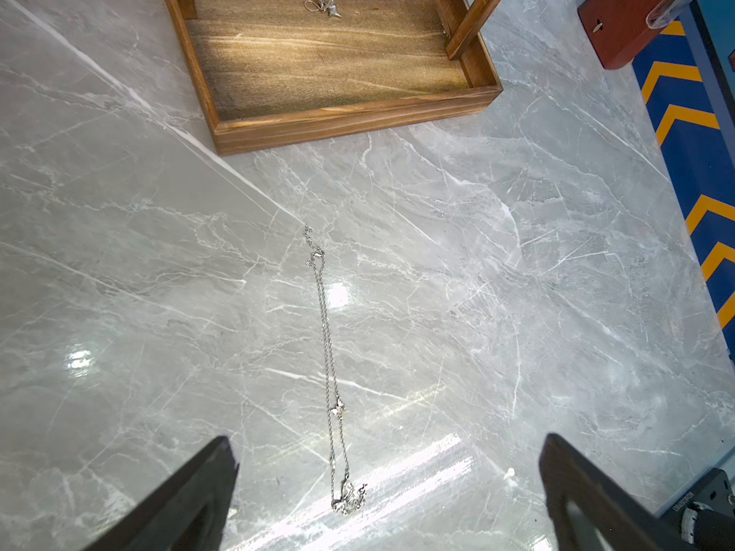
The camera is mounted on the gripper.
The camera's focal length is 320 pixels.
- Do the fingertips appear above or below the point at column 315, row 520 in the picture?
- above
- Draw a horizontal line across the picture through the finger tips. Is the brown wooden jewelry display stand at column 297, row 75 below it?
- no
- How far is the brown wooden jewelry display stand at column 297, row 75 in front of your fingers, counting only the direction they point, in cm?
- 28.3 cm
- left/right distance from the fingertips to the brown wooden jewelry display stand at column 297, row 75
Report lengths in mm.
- left 87 mm
